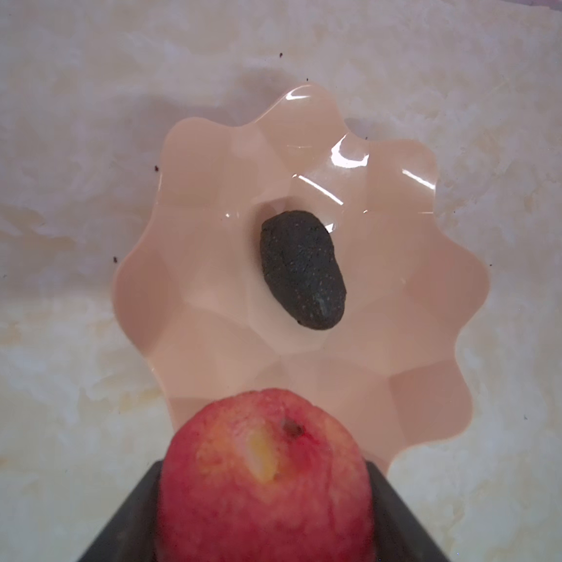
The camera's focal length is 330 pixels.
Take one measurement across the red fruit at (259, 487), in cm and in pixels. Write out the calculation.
Real size ≈ 4.9 cm
Opposite edges: (160, 487), (369, 487)
Size in the image = 369 − 160 = 209 px
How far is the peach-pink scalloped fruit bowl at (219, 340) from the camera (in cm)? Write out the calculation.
Real size ≈ 23.9 cm
Opposite edges: (142, 235), (481, 303)
Size in the image = √((481 − 142)² + (303 − 235)²) = 346 px
Distance = focal length × real size ÷ size in the image = 330 × 23.9 ÷ 346 = 22.8 cm
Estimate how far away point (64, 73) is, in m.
0.240
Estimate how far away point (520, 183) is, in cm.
36.8
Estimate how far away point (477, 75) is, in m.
0.372
